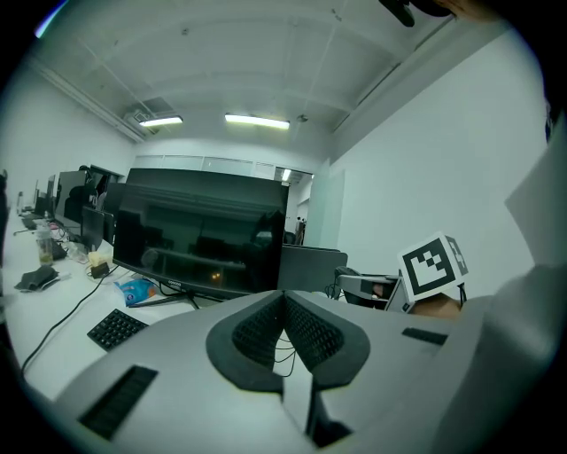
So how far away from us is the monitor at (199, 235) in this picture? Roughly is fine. 38 cm
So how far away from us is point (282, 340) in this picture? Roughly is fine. 35 cm
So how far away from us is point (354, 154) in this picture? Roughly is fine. 211 cm
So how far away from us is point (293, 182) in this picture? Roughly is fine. 408 cm
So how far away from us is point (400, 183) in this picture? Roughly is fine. 121 cm
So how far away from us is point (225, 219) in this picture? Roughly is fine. 39 cm
